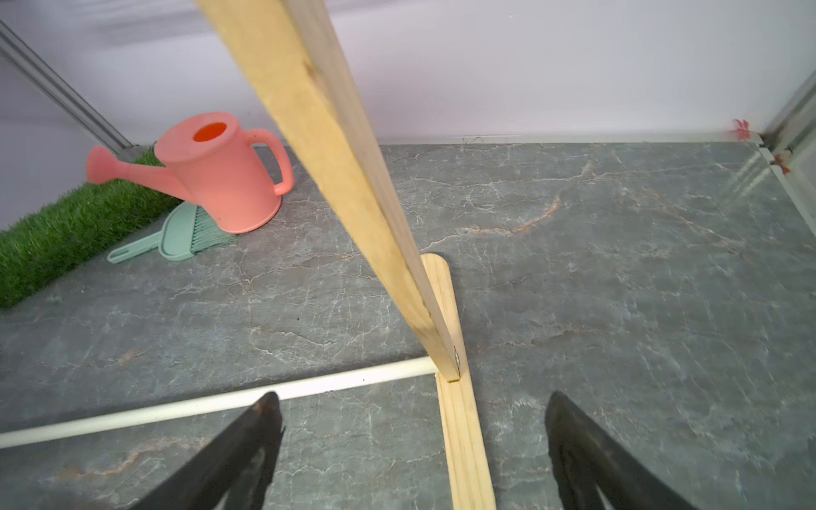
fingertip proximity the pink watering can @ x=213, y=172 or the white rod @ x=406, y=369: The white rod.
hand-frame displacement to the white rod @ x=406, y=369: Left by 0.5 cm, down by 11.8 cm, forward by 12.2 cm.
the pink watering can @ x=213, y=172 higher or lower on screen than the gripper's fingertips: Higher.
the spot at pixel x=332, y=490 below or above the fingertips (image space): Below.
